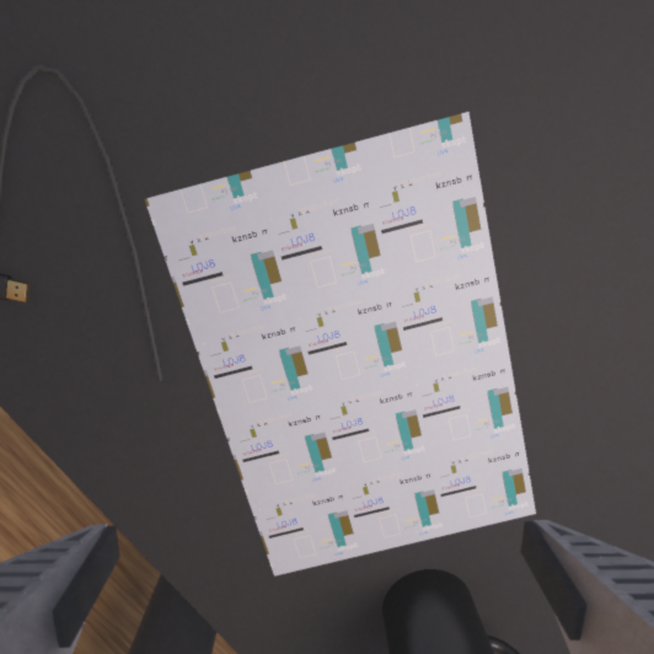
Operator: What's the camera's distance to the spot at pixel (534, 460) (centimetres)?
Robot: The spot at pixel (534, 460) sits about 37 centimetres away.
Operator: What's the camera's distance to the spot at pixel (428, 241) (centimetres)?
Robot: The spot at pixel (428, 241) sits about 32 centimetres away.
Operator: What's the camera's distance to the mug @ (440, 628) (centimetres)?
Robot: The mug @ (440, 628) sits about 34 centimetres away.
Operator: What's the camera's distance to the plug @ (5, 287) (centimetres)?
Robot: The plug @ (5, 287) sits about 32 centimetres away.
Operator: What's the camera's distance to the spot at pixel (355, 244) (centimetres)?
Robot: The spot at pixel (355, 244) sits about 32 centimetres away.
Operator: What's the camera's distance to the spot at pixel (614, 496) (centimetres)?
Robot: The spot at pixel (614, 496) sits about 38 centimetres away.
